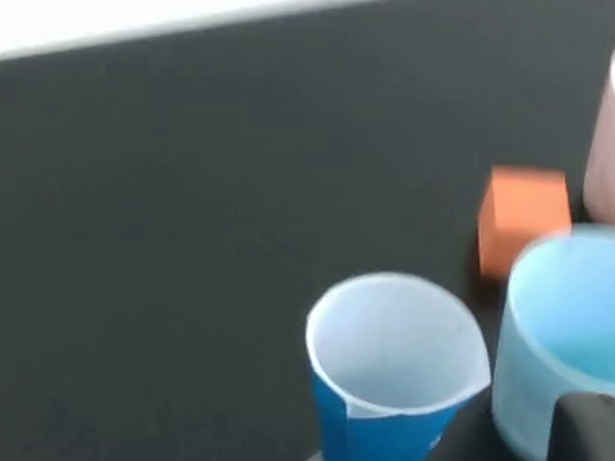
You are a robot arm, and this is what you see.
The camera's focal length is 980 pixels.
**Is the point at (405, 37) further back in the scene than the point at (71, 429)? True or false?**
True

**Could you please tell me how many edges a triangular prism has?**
Nine edges

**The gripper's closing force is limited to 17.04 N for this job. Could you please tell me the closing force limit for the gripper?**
17.04 N

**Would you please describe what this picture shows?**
A slightly blurry close view shows a white-lined blue cup, a light blue cup, an orange block and part of a pink object on a dark surface, with dark gripper parts at the bottom edge.

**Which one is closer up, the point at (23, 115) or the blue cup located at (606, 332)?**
The blue cup located at (606, 332)

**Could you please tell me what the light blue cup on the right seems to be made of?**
It seems to be made of plastic.

